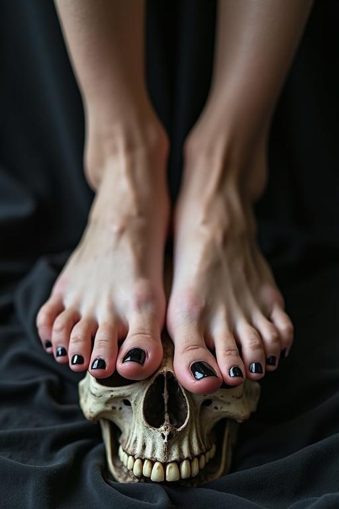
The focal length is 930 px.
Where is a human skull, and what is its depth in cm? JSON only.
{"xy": [166, 424], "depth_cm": 64.9}
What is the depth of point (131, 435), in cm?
67.0
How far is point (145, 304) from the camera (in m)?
0.730
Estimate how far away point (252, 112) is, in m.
0.811
